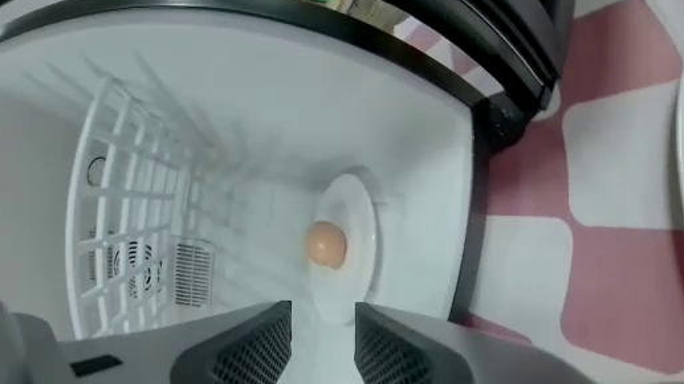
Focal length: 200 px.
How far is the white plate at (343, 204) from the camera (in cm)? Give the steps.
Physical size ≈ 14.6 cm
Edge pixels: (334, 323), (353, 176)
Size in the image = sqrt((353 - 334)^2 + (323 - 176)^2) = 148 px
Depth = focal length * physical size / size in the image = 200 * 14.6 / 148 = 19.7 cm
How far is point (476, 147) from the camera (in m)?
0.099
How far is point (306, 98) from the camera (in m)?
0.110
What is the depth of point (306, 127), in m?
0.148
